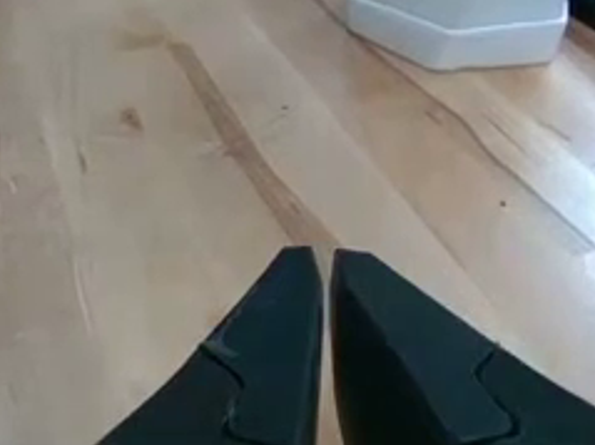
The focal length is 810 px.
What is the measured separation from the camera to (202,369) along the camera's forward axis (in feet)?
0.24

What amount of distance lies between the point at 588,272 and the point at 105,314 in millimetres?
174

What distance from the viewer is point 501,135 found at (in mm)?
374

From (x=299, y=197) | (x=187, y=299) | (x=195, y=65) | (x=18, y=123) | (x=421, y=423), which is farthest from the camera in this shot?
(x=195, y=65)

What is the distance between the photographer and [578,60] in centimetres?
43.6

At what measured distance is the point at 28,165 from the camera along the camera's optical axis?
0.34 metres

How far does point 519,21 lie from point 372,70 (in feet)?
0.26

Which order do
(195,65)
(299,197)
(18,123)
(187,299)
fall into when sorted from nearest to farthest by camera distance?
(187,299) < (299,197) < (18,123) < (195,65)

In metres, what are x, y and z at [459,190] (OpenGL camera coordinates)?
(0.067, 0.014, -0.339)

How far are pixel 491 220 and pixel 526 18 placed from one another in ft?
0.47

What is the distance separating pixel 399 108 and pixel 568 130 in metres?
0.08

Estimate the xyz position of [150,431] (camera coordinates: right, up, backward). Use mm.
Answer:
(-11, -16, -62)

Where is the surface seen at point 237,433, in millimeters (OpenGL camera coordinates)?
(-4, -16, -61)

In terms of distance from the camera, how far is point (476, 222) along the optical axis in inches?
12.71

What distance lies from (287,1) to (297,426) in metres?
0.45

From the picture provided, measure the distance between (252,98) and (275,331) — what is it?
32.2 centimetres

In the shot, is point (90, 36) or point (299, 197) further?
point (90, 36)

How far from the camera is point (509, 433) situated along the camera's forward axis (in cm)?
6.2

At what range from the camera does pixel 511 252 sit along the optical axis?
310mm

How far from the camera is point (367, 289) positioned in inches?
3.62

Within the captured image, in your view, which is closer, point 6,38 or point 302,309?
point 302,309

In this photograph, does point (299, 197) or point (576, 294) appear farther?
point (299, 197)

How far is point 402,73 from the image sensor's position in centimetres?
41.9
